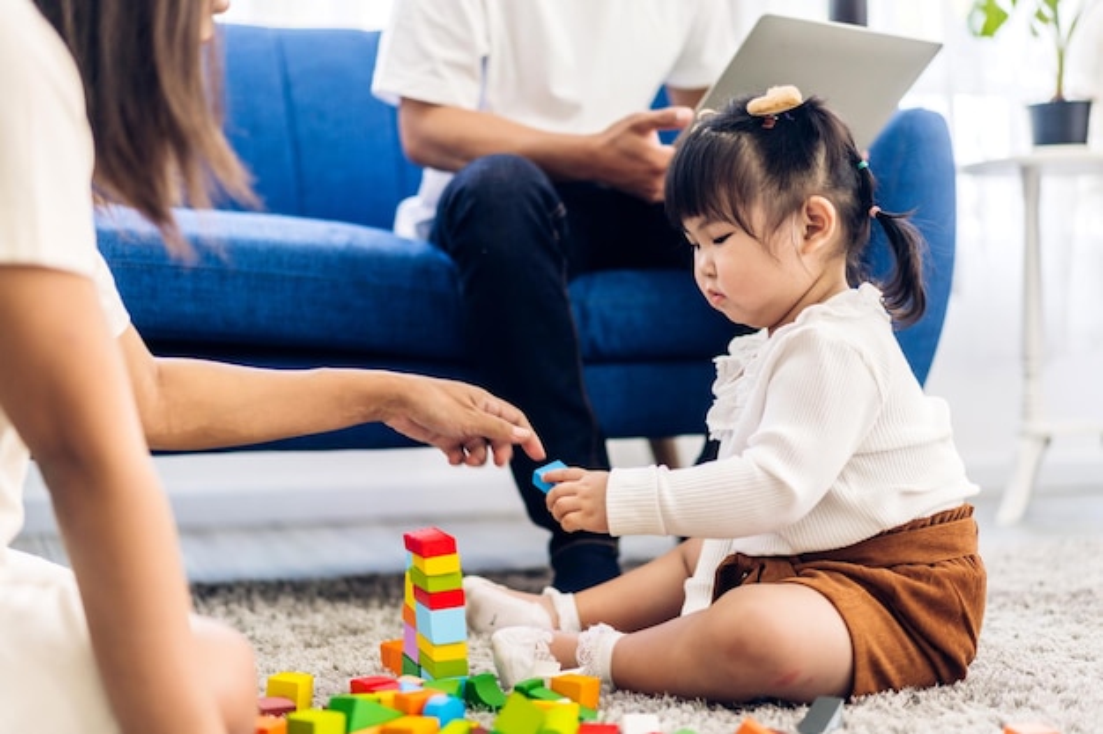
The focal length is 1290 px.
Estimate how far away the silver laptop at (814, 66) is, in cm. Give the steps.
Opposite edges: (699, 112), (941, 45)
Real size ≈ 29.1 cm
Size in the image = √((941 - 699)² + (112 - 45)²) = 251 px
Depth = focal length × real size / size in the image = 1290 × 29.1 / 251 = 149.6 cm
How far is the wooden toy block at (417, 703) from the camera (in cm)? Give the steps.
Opposite edges: (396, 693), (439, 692)
Real size ≈ 3.1 cm
Size in the image = √((439 - 396)² + (693 - 692)²) = 43 px
Depth = focal length × real size / size in the image = 1290 × 3.1 / 43 = 93.0 cm
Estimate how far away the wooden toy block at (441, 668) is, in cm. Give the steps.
Opposite edges: (420, 669), (468, 668)
Real size ≈ 4.0 cm
Size in the image = √((468 - 420)² + (669 - 668)²) = 48 px
Depth = focal length × real size / size in the image = 1290 × 4.0 / 48 = 107.5 cm
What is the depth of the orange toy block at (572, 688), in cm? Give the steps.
Opposite edges: (549, 683), (600, 694)
Real size ≈ 4.0 cm
Size in the image = √((600 - 549)² + (694 - 683)²) = 52 px
Depth = focal length × real size / size in the image = 1290 × 4.0 / 52 = 99.2 cm
